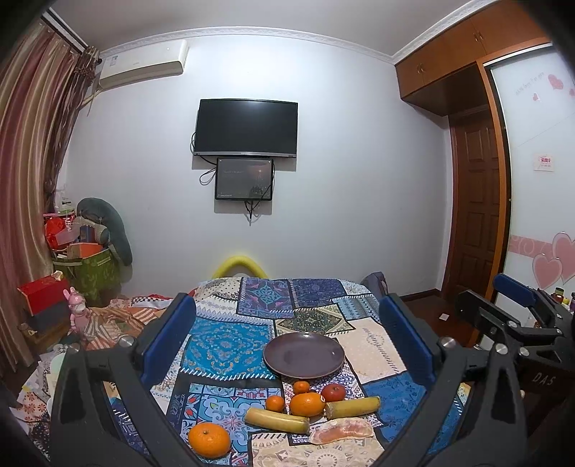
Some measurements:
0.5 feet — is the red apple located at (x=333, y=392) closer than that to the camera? No
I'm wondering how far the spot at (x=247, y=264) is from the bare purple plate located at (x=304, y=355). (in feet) 4 feet
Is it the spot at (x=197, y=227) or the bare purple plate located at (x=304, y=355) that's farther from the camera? The spot at (x=197, y=227)
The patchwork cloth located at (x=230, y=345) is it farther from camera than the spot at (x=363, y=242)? No
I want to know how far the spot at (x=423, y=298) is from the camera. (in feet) 7 feet
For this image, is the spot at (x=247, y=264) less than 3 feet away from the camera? No
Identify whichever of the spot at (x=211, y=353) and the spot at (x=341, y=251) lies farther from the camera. The spot at (x=341, y=251)
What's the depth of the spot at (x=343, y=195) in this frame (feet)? 6 feet
